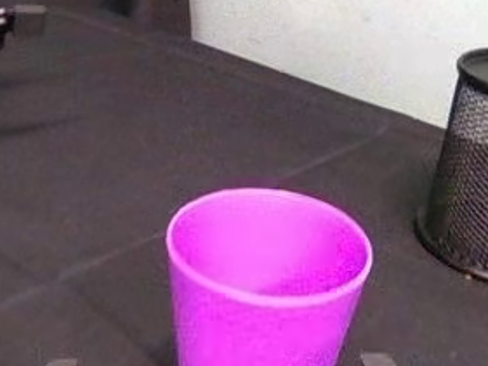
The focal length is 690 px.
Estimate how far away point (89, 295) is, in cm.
31.5
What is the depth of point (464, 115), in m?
0.329
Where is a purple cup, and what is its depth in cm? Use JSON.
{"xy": [268, 262], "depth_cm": 24.4}
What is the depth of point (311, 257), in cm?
23.5
